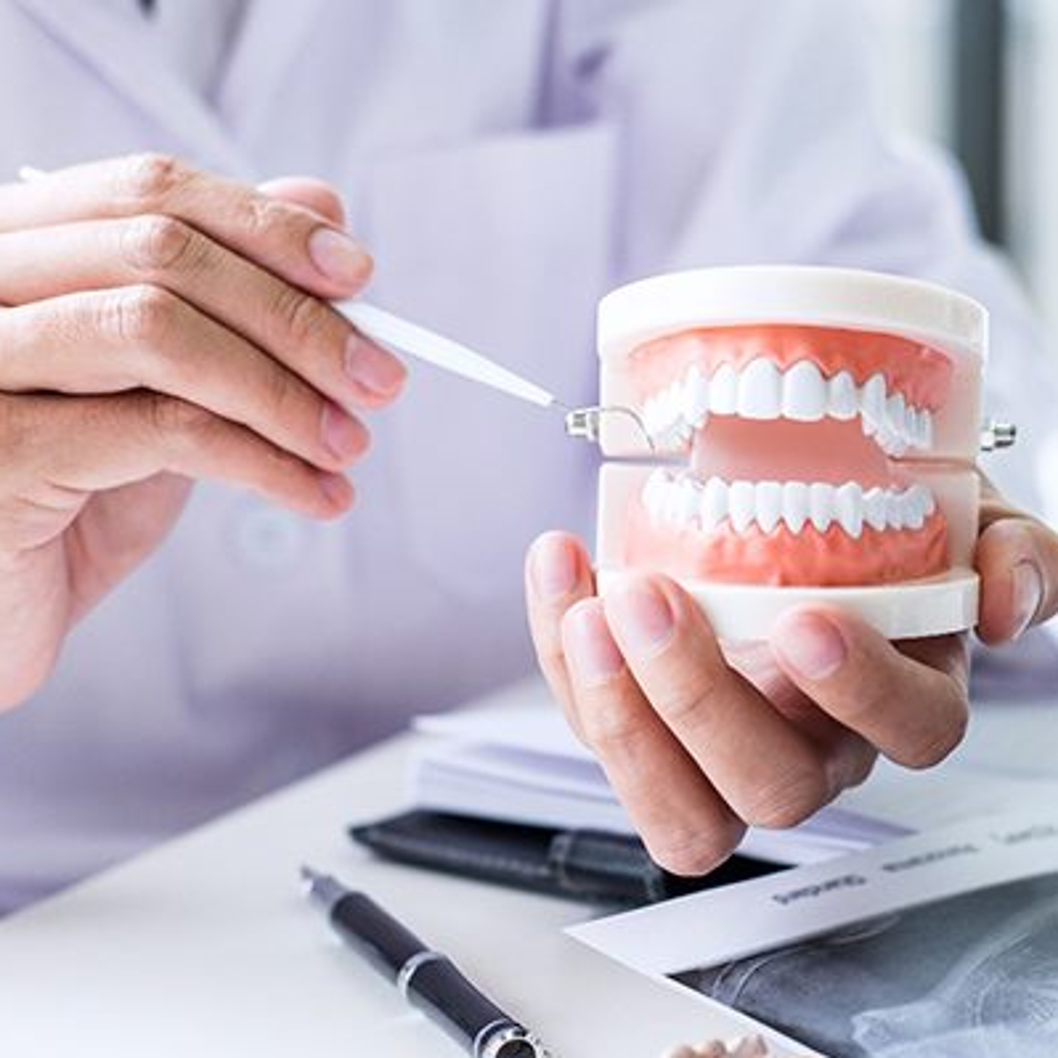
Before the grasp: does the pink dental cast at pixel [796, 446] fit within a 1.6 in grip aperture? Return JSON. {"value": false}
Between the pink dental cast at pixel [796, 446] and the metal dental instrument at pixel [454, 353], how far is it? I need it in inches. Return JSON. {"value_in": 2.7}
